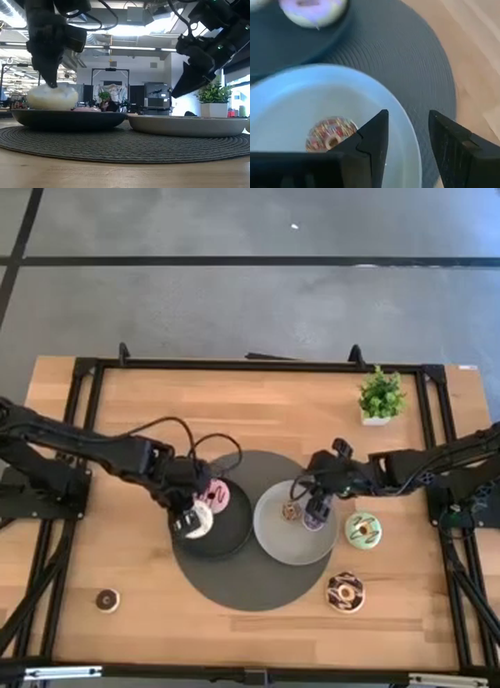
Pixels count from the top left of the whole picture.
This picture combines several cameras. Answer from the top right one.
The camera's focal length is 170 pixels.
Would you say the end effector should go up or down, in its camera view, to point directly at the tiny sprinkled donut at (333, 134)?
[a] up
[b] down
Answer: b
Lateral shift needed to align the end effector with the grey plate at (277, 108)?
[a] 13.1 cm left
[b] 13.1 cm right
Answer: a
left/right distance from the fingertips to the tiny sprinkled donut at (333, 134)
[a] 6.4 cm right
[b] 6.4 cm left
Answer: b
How much more forward travel do the fingers need to be level with the grey plate at (277, 108)?
[a] 3.1 cm
[b] 1.5 cm
[c] 6.5 cm
Answer: c
